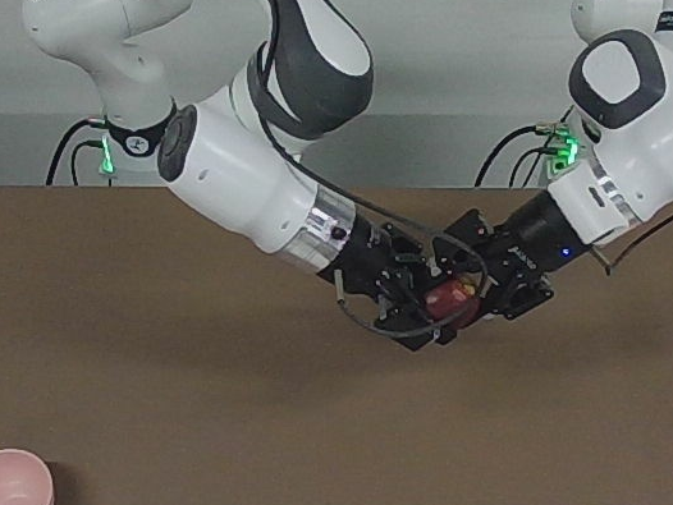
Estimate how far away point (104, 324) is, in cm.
107.9
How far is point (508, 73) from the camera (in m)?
1.841
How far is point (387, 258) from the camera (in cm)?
76.9
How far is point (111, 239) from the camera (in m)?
1.172
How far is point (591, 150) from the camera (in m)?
0.741
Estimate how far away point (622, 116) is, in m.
0.714
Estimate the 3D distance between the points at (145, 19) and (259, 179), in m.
0.612
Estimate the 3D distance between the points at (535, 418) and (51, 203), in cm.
79.4
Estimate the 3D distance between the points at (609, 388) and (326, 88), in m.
0.574
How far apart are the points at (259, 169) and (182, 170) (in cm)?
6.5
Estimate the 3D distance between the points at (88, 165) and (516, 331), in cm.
81.0
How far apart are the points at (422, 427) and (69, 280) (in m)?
0.547
